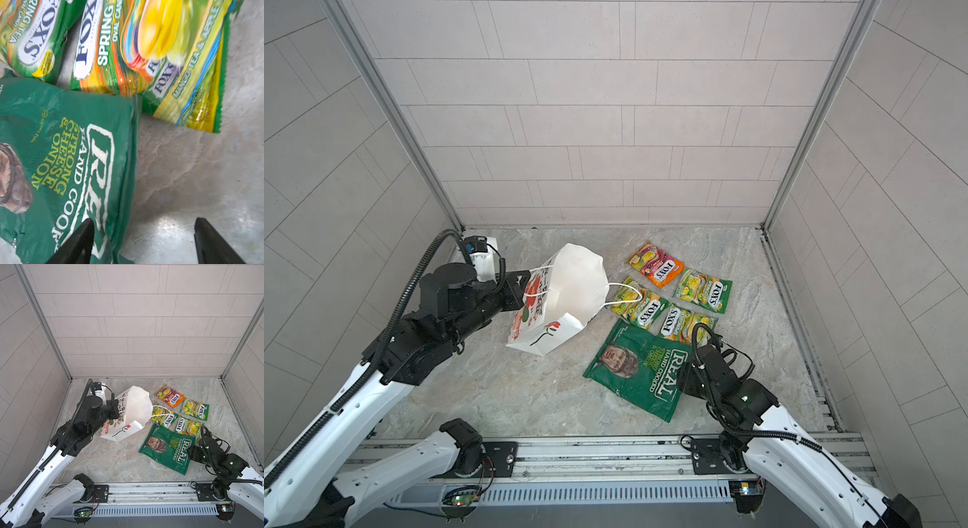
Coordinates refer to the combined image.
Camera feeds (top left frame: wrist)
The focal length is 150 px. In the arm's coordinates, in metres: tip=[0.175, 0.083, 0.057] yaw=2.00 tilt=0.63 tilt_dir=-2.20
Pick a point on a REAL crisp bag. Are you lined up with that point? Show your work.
REAL crisp bag: pixel (42, 160)
Where the gripper would land if lowered straight down: (160, 201)
Gap right in the image: about -0.114 m
Gap up in the image: about 0.038 m
Image right, in the arm's axes = (cos(yaw), sin(yaw)) = (cos(2.00), sin(2.00)) = (-0.416, 0.909)
Image up, in the arm's axes = (-sin(yaw), cos(yaw)) = (-0.909, -0.416)
Move = gap right * image right + gap up * image up = -0.114 * (-0.416, 0.909) + 0.038 * (-0.909, -0.416) = (0.013, -0.119) m
New position = tip + move = (0.175, 0.083) + (0.013, -0.119) = (0.188, -0.036) m
Distance to move = sqrt(0.013^2 + (-0.119)^2) = 0.120 m
Lined up (within 0.02 m)? 0.120 >= 0.02, so no
